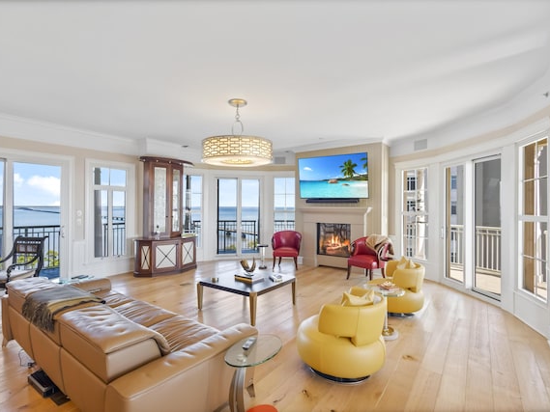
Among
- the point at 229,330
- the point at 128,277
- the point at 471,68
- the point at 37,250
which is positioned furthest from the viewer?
the point at 128,277

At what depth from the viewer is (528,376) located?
2.51m

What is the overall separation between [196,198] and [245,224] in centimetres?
143

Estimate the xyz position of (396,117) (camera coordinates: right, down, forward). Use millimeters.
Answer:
(1862, -1366, 4608)

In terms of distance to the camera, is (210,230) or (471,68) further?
(210,230)

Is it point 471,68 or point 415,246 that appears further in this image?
point 415,246

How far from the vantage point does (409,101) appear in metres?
3.92

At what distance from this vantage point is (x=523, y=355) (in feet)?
9.36

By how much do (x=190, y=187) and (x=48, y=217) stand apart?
114 inches

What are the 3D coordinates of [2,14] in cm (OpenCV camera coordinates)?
(-195, -137, 204)

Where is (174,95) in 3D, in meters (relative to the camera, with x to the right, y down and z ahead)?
(-1.24, -1.37, 3.59)

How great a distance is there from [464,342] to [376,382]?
136cm

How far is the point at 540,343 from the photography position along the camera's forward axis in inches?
122

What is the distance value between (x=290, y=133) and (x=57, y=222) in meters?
4.73

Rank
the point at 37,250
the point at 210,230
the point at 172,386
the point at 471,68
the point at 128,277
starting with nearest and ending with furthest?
the point at 172,386 < the point at 471,68 < the point at 37,250 < the point at 128,277 < the point at 210,230

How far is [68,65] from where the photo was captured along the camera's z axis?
2.77 metres

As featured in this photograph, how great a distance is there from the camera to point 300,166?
693 centimetres

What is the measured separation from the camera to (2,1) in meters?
1.91

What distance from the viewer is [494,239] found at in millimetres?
5777

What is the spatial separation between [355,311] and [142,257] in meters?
4.68

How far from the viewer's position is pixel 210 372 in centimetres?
169

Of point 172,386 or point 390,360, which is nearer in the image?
point 172,386

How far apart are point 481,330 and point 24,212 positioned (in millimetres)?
7330
